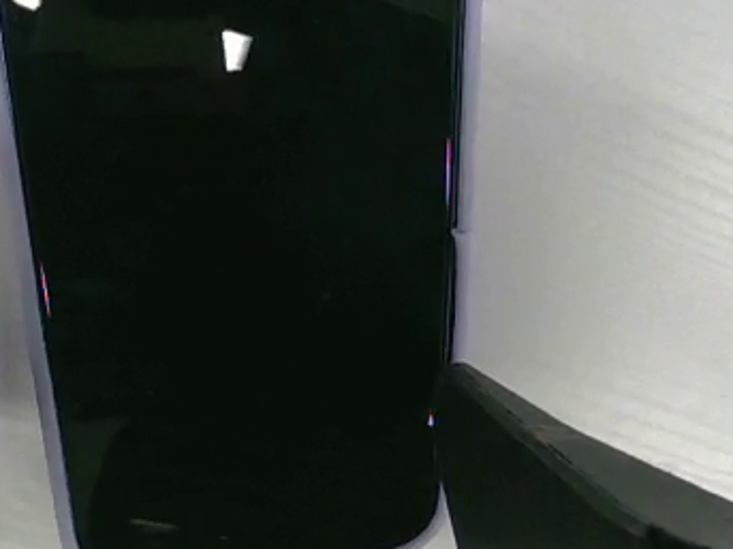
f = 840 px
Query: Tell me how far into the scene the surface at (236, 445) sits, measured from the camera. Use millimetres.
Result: 159 mm
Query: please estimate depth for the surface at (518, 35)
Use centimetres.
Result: 14.8 cm
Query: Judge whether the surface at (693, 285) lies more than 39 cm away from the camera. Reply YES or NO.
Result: NO
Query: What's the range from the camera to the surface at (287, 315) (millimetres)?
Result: 152 mm
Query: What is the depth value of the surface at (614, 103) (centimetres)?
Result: 15.5 cm
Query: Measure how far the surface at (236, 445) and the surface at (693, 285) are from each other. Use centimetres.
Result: 9.2 cm
